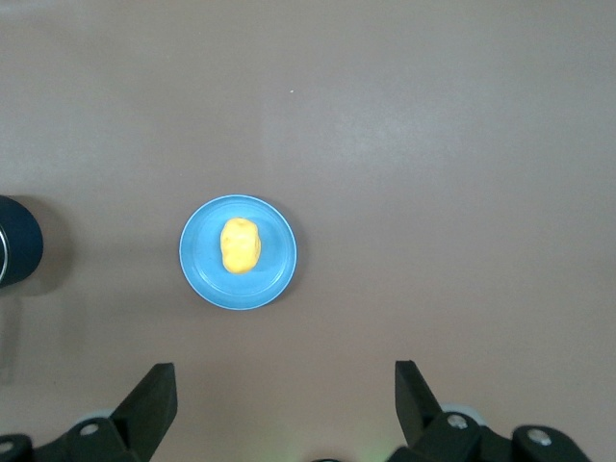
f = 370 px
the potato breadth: 64 mm
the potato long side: 91 mm
